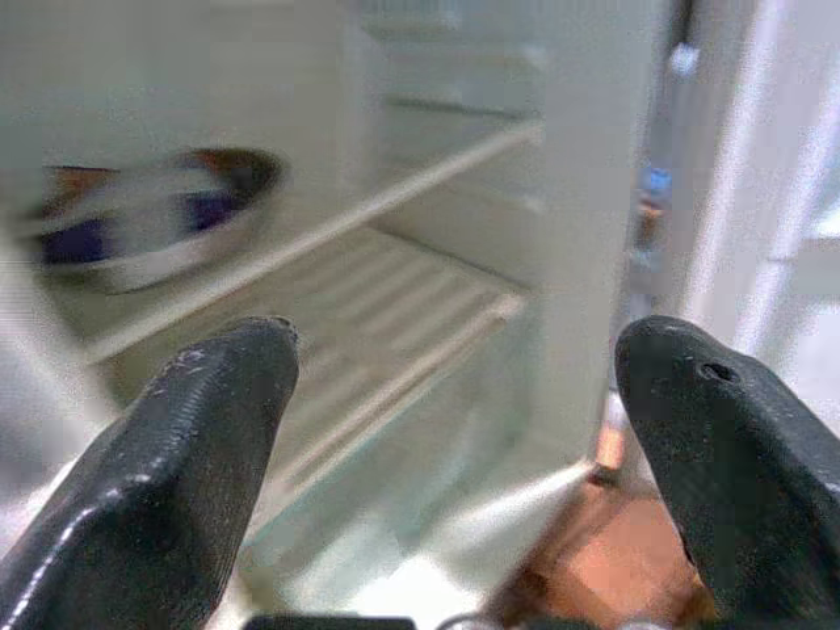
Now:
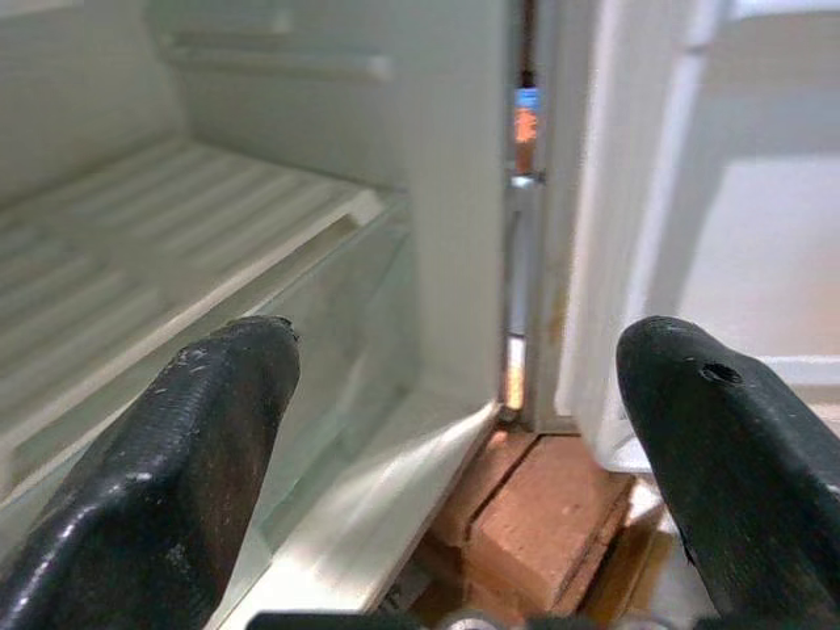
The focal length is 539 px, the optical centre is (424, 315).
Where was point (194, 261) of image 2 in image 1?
[388, 344]
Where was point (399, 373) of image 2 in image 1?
[511, 426]
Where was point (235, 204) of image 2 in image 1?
[411, 295]
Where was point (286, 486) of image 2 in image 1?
[422, 510]
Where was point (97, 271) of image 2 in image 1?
[320, 344]
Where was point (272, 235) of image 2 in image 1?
[442, 327]
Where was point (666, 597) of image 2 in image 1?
out of view
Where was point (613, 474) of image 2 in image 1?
hidden
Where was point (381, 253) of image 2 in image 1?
[514, 338]
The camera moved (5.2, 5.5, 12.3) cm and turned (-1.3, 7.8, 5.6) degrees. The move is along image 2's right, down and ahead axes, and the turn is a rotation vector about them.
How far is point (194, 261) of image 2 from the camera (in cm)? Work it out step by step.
Same point in image 1: (388, 344)
Lens distortion: small
Without the rotation = (388, 344) rotated by (1.3, -7.8, -5.6) degrees = (316, 339)
Shift in x = 316 - 194 = 122 px
Pixels from centre = 316 - 424 = -108 px
Depth = (focal length · move right - pixels from centre · move ahead) / shift = (539 · 5.2 - (-108) · 12.3) / 122 = (2802.8 - (-1328.4)) / 122 = 4131.2 / 122 = 33.9 cm
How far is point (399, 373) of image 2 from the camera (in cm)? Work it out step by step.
Same point in image 1: (511, 426)
Lens distortion: small
Without the rotation = (511, 426) rotated by (1.3, -7.8, -5.6) degrees = (446, 407)
Shift in x = 446 - 399 = 47 px
Pixels from centre = 446 - 424 = 22 px
Depth = (focal length · move right - pixels from centre · move ahead) / shift = (539 · 5.2 - 22 · 12.3) / 47 = (2802.8 - 270.6) / 47 = 2532.2 / 47 = 53.9 cm
